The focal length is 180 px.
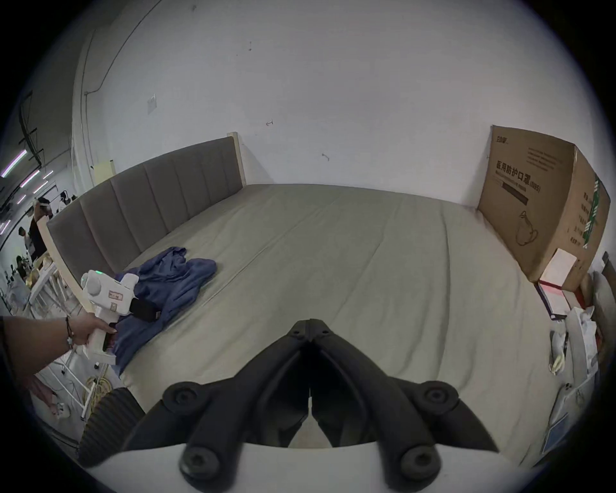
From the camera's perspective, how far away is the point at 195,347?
27.4cm

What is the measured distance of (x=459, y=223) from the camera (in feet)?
1.93

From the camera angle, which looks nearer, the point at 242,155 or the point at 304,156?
the point at 304,156

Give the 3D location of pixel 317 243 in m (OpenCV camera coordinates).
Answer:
(0.027, -0.011, 0.531)

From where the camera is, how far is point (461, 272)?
0.37 metres

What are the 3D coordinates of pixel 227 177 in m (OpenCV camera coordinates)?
(-0.498, -0.427, 1.004)

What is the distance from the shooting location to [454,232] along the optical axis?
0.53 m

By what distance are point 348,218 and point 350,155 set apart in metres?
0.46

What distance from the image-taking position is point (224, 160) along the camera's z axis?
3.116 feet

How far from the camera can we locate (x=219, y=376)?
0.763 ft

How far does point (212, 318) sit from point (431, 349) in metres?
0.43

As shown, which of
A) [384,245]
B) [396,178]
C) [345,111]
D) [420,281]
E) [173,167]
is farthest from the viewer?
[396,178]

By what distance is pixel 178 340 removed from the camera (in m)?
0.28

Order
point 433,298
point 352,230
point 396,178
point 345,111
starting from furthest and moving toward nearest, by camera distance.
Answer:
point 396,178 > point 345,111 > point 352,230 > point 433,298

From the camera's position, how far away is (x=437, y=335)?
0.26 m

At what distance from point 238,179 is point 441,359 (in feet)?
4.27

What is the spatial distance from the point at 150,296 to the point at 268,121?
41.36 inches

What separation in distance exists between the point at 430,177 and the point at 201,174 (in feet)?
3.99

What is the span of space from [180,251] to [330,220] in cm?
54.6

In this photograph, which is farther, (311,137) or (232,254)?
(311,137)

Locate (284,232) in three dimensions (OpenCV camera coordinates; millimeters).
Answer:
(-79, -46, 595)

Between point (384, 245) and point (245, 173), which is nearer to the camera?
point (384, 245)

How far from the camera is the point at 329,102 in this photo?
74.5 cm
